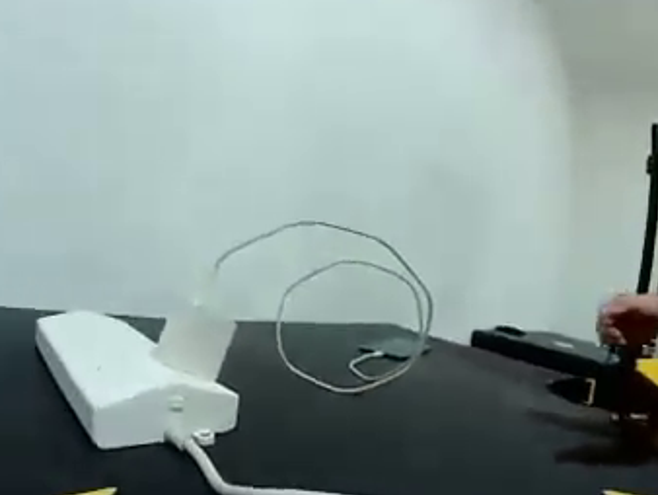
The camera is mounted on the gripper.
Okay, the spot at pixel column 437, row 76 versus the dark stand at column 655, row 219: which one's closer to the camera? The dark stand at column 655, row 219.
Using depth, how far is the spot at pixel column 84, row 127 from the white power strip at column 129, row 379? Approximately 44.0 centimeters.
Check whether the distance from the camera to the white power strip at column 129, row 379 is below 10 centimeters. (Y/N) N.
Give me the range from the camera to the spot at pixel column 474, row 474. Approximately 22.9 centimeters.
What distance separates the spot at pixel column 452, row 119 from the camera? Approximately 112.7 centimeters.
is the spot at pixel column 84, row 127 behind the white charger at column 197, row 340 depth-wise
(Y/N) Y.
